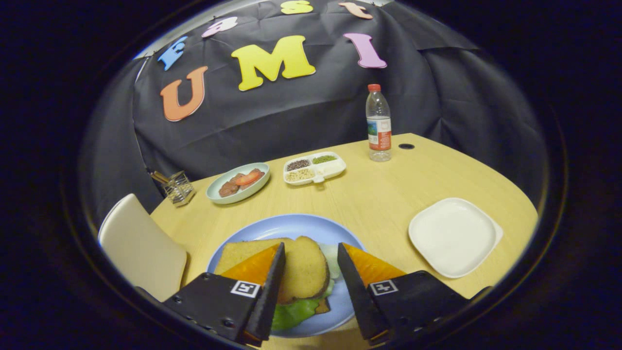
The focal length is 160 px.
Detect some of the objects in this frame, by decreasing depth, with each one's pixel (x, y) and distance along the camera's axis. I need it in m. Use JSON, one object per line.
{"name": "sliced meat", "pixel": [229, 188], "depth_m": 0.402}
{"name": "white divided dish", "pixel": [320, 172], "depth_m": 0.383}
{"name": "clear plastic bottle", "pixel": [377, 110], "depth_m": 0.332}
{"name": "blue plate", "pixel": [322, 230], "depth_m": 0.206}

